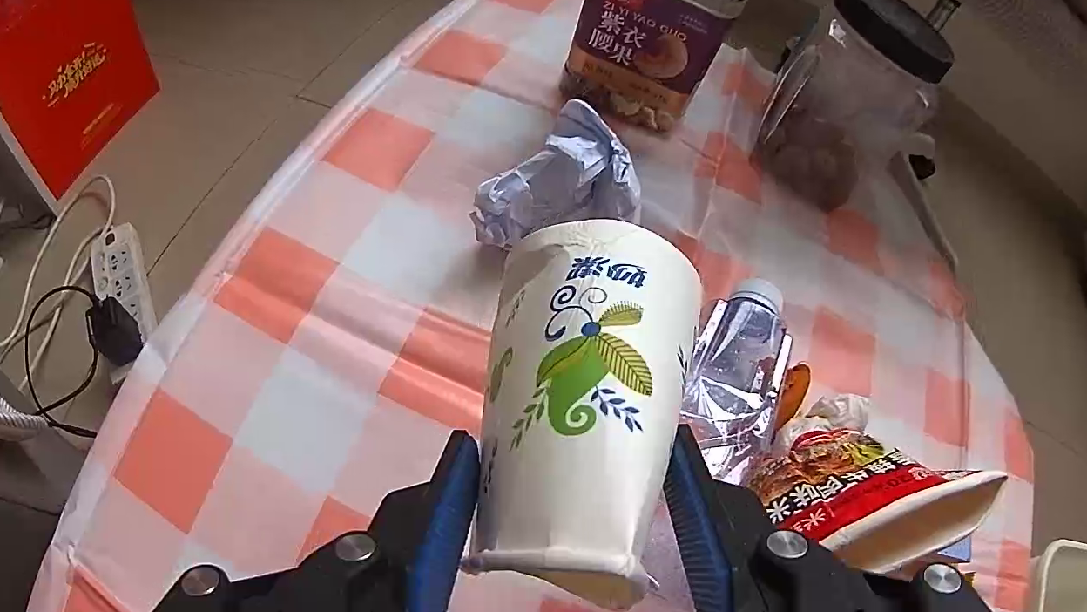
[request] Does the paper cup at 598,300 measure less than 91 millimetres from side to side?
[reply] yes
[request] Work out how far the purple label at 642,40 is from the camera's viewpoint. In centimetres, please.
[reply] 31 centimetres, roughly.
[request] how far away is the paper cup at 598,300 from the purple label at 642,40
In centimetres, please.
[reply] Looks like 26 centimetres.
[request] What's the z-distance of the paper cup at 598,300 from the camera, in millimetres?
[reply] 113 millimetres from the camera.
